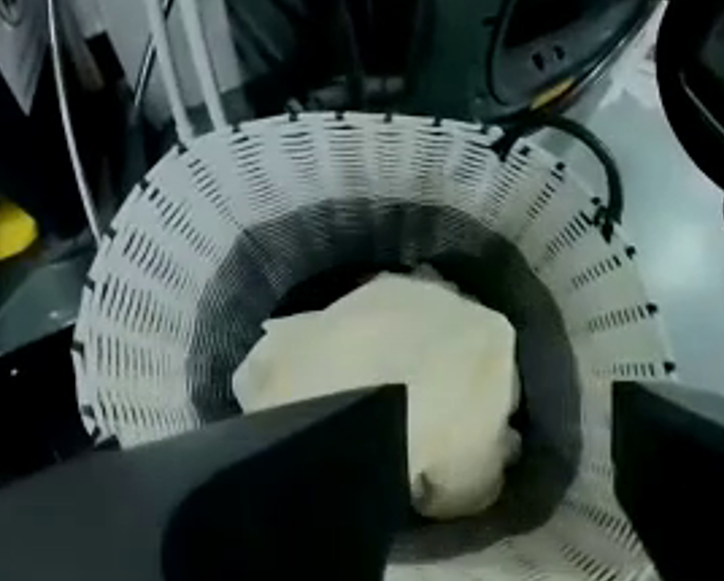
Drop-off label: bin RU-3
Query: So how far away from us is the spot at 584,512 in this picture, in inches?
Result: 13.2 inches
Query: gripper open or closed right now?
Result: The gripper is open, with a clear gap between its two jaws.
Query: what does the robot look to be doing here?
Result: Probably handling laundry at a basket
Query: Guess how far the spot at 174,344 is from the lens. (in inches)
Result: 14.3 inches
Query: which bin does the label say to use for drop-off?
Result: Bin RU-3
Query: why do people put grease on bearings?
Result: Grease cuts friction and wear between the moving parts and helps keep out dirt and moisture.
Query: Along the viewing direction, how far away is the cloth @ 387,368, in inches?
Result: 17.9 inches
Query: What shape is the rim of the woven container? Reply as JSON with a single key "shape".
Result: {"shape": "round"}
Query: Compare the depth of the spot at 555,539 and the spot at 498,403; which is closer to the camera?
Result: the spot at 555,539
